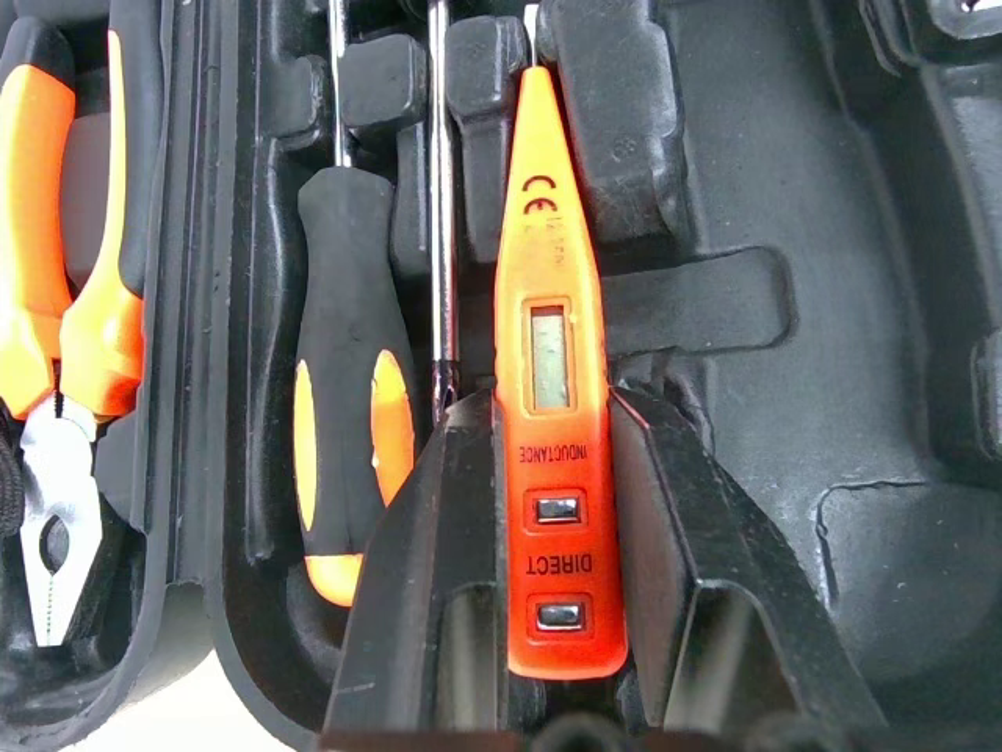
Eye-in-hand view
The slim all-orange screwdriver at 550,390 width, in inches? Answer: 0.6 inches
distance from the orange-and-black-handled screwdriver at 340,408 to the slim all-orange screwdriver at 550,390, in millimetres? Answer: 35 millimetres
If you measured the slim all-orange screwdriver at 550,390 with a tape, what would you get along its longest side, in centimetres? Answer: 9.5 centimetres
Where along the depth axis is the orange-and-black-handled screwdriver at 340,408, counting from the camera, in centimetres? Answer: 10.0 centimetres
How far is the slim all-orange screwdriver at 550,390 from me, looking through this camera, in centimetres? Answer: 8.9 centimetres
